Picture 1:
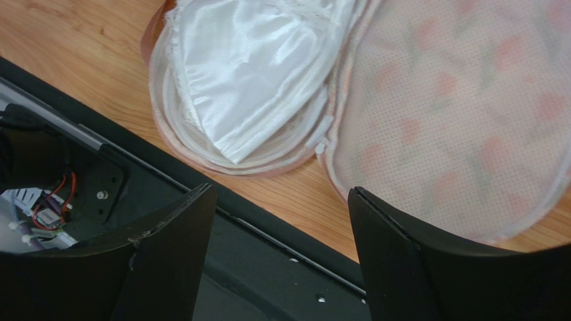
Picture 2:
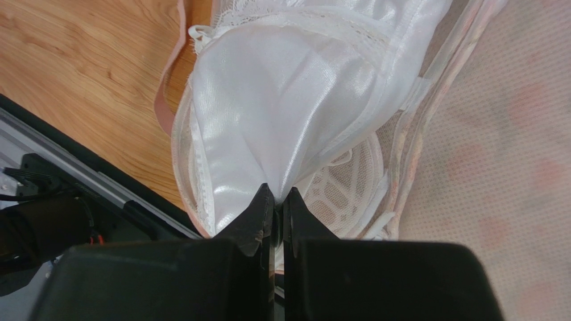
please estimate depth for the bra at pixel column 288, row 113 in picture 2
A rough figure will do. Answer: about 13 cm
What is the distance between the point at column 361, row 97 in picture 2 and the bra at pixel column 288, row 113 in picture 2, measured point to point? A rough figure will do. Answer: about 3 cm
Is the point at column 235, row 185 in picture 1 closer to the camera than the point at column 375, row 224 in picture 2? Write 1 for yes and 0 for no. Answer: 0
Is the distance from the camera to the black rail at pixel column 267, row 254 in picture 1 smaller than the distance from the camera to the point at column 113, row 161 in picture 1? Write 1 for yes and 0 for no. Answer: 1
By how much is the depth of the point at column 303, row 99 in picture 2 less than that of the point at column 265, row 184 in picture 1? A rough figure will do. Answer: 15 cm
